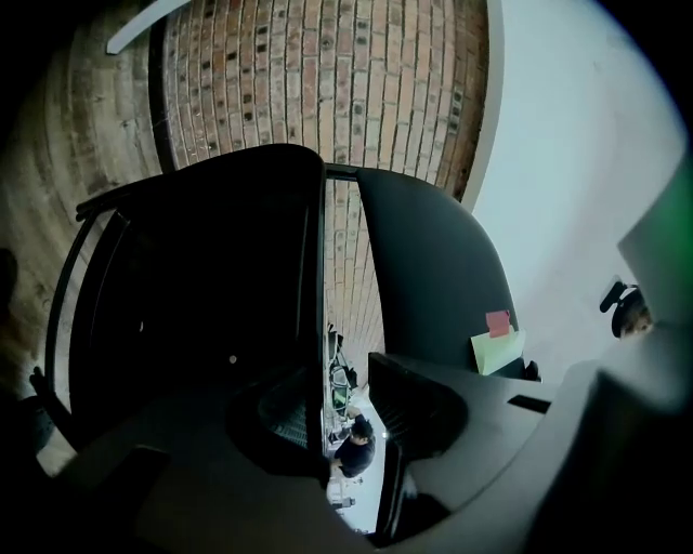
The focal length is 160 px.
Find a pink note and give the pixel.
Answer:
(497, 321)

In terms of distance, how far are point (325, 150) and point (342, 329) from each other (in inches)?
49.38

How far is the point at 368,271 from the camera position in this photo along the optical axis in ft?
3.061

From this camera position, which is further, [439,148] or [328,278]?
[328,278]

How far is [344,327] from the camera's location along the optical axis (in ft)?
4.352

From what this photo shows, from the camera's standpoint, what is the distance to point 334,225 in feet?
2.391

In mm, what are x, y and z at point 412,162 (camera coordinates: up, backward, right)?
(447, -563, 271)

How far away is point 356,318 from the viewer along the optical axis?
125.3cm

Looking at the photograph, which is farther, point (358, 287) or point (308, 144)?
point (358, 287)

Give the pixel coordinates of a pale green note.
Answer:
(495, 354)

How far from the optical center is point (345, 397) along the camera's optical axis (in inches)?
40.87

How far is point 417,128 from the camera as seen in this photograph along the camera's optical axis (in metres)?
0.471

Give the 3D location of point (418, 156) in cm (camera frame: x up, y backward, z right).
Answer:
(47.2, -54.6, 29.6)

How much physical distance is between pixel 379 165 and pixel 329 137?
21.5 cm

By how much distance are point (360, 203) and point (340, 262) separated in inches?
12.84

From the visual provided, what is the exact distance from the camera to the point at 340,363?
1.111 m

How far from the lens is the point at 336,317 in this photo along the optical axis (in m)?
1.217

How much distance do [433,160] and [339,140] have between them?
1.294 feet

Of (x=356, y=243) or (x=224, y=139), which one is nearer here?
(x=224, y=139)
